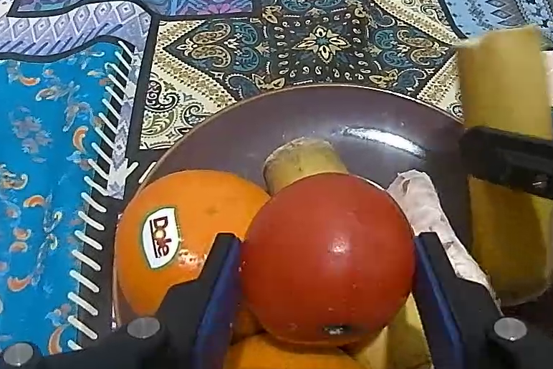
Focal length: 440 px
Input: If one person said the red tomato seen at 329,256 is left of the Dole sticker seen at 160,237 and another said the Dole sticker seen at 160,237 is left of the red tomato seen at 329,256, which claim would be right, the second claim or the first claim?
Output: the second claim
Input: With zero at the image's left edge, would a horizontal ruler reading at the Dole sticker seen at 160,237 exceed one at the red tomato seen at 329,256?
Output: no
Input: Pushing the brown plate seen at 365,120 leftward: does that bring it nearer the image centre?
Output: yes
